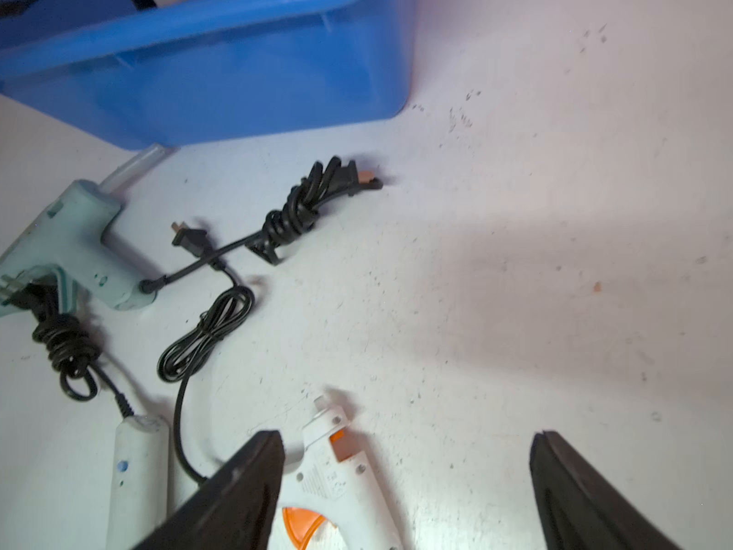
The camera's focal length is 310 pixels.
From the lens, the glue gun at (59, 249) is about 29.6 centimeters away.
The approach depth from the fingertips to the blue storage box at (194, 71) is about 20.0 centimeters.
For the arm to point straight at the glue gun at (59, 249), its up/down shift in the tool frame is 2.4 centimeters down.
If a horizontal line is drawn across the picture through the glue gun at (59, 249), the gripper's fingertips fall below it.
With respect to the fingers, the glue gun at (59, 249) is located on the left.
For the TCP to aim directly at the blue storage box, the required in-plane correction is 16.3 centimeters left and 11.1 centimeters up.
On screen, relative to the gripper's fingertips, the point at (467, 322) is higher.
